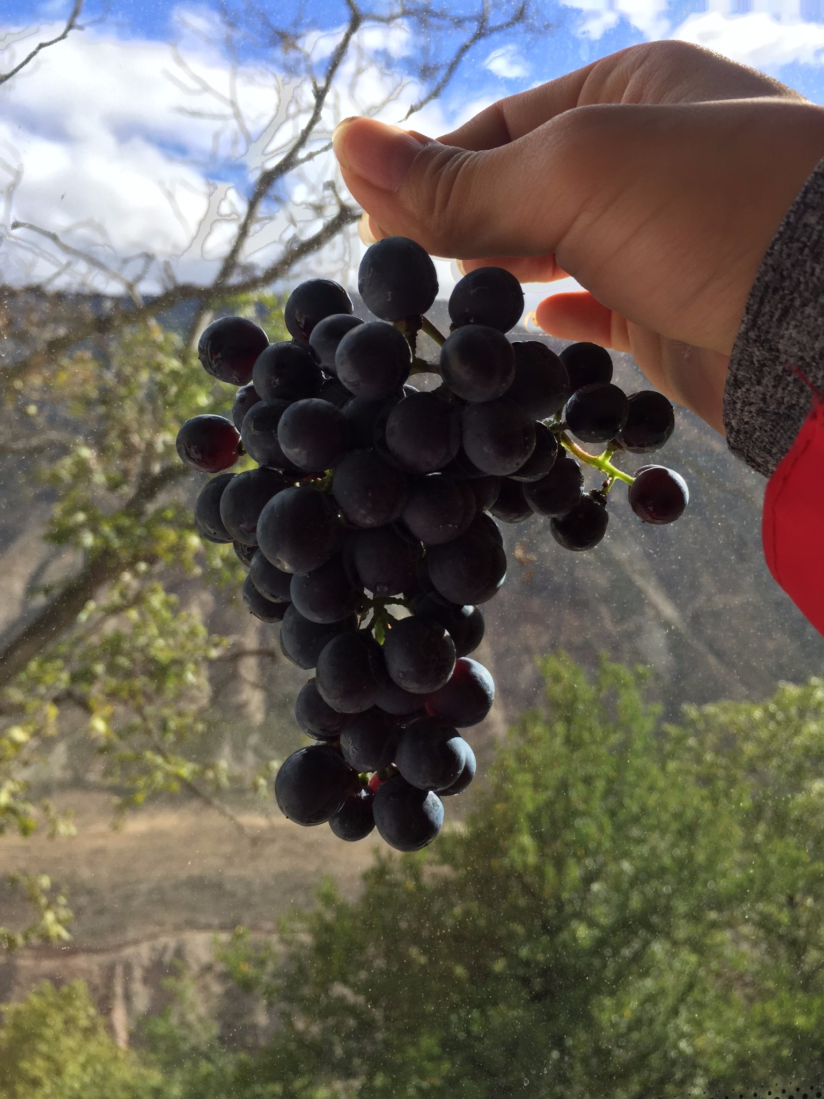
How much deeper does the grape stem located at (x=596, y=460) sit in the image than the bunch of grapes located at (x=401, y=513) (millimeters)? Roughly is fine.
46 millimetres.

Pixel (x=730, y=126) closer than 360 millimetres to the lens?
Yes.

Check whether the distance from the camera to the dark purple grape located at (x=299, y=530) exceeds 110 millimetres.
Yes.

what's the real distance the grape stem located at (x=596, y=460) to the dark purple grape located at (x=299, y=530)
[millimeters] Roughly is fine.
94 millimetres.

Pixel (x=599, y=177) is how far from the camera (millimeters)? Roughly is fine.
227 millimetres.

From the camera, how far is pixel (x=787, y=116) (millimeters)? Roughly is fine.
222 millimetres.

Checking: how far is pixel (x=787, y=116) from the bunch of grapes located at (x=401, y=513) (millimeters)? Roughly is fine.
132 millimetres.

